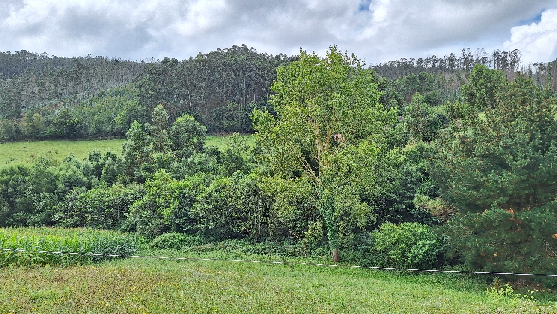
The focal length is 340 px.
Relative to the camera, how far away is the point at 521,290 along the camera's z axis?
43.5 feet

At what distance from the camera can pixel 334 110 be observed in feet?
59.3

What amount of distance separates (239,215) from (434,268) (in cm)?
1253

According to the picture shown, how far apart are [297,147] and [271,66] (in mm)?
60060

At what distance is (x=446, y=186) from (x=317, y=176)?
7859mm

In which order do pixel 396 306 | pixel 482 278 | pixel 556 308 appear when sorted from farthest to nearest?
pixel 482 278 > pixel 396 306 > pixel 556 308

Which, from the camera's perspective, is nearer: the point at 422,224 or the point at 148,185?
the point at 422,224

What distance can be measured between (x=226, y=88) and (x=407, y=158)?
175 feet

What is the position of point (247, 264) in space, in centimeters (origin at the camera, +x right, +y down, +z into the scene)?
(-160, 554, 1750)

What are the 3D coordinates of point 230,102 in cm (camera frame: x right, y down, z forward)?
(-915, -1034, 6507)

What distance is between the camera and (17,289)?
8033 mm

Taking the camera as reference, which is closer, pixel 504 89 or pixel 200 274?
pixel 200 274

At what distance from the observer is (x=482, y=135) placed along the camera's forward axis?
1462cm

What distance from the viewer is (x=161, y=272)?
11.5 m

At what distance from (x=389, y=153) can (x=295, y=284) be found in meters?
10.2

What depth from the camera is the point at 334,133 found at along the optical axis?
62.2 ft

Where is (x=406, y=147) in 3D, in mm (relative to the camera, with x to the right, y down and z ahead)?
(11648, -834, 30704)

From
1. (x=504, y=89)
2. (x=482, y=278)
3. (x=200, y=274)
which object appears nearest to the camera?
(x=200, y=274)

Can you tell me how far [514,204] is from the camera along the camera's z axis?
1393 cm

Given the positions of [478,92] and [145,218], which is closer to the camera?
[145,218]

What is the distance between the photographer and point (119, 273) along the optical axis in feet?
35.7

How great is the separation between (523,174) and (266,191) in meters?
11.2

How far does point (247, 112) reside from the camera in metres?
61.3
